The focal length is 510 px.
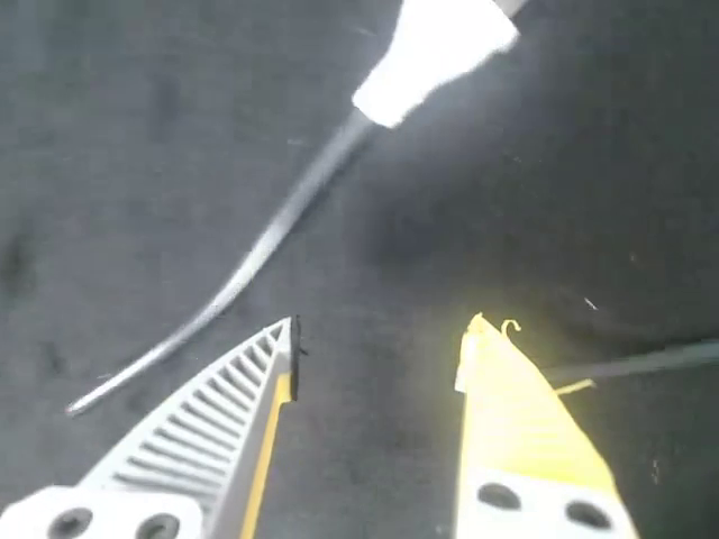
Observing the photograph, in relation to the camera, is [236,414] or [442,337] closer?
[236,414]

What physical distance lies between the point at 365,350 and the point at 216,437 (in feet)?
0.24

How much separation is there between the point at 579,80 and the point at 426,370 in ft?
0.29

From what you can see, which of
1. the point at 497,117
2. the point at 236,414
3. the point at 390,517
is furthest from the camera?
the point at 390,517

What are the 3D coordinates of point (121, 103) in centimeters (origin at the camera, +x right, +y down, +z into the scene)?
(-6.3, -4.5, 14.5)

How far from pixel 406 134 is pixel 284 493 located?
121 millimetres

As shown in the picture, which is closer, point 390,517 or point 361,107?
point 361,107

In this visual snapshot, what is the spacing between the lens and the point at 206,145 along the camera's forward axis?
5.72 inches

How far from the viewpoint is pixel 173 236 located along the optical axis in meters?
0.15

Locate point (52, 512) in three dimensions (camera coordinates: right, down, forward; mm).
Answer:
(-39, 34, 68)

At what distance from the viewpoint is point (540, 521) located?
0.231ft

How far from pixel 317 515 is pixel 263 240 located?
94mm

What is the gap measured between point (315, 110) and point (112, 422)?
0.12 m

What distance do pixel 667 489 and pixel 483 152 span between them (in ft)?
0.38

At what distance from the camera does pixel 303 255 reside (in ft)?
0.49

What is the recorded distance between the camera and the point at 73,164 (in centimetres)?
15.1

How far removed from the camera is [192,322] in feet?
0.52

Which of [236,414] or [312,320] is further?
[312,320]

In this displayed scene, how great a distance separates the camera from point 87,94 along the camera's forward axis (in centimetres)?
14.5

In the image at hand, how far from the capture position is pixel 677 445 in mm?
151

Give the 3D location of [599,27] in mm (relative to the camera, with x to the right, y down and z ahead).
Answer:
(63, -59, 128)

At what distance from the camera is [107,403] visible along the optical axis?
0.554ft

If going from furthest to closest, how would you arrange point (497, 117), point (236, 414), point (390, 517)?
point (390, 517) > point (497, 117) > point (236, 414)
